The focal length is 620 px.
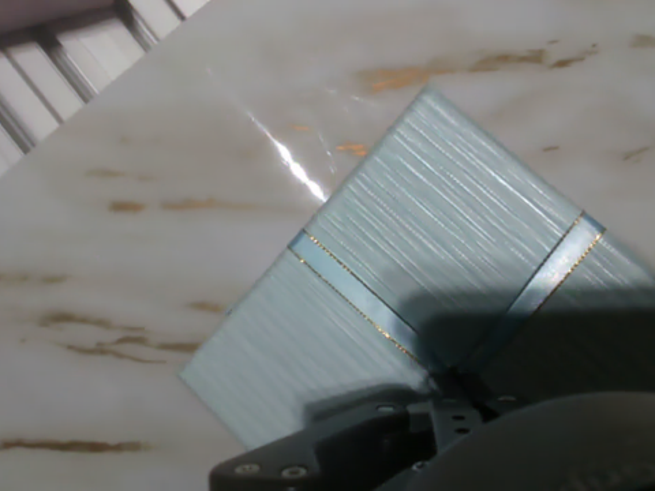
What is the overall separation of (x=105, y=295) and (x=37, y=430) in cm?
8.7

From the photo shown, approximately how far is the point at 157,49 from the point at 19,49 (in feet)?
0.257

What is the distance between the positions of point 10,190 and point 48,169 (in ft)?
0.081

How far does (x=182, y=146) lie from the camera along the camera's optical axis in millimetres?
351

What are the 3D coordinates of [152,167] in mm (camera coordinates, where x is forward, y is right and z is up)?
(353, -99, 44)

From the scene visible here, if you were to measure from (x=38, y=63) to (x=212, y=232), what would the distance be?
13.6cm

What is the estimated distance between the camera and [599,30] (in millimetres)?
337

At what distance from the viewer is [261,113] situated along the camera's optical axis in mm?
348

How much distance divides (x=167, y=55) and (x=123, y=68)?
0.087ft

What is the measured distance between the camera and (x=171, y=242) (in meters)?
0.354

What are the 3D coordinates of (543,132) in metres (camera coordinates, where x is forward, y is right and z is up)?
(0.341, 0.121, 0.063)

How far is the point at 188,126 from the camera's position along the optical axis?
1.151 ft

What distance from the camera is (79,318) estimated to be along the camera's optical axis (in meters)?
0.358

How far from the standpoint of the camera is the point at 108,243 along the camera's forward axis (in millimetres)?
355

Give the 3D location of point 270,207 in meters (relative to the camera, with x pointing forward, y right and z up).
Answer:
(0.350, -0.032, 0.021)

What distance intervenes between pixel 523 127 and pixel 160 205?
0.684 ft

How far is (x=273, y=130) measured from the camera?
1.143 feet

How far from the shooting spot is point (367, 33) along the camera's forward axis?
34.4cm
